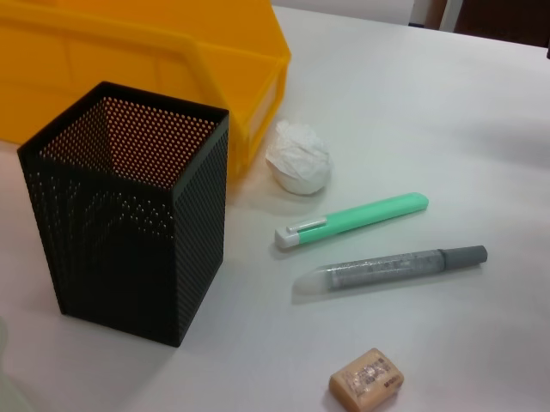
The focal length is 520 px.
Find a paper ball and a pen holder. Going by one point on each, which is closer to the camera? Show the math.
Paper ball: at (298, 157), depth ≈ 37.1 cm
Pen holder: at (130, 215), depth ≈ 23.2 cm
Compare the depths: 23.2 < 37.1
Closer: pen holder
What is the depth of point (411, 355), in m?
0.295
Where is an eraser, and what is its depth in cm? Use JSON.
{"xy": [367, 379], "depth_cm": 26.3}
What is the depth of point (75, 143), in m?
0.265
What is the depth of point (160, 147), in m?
0.293
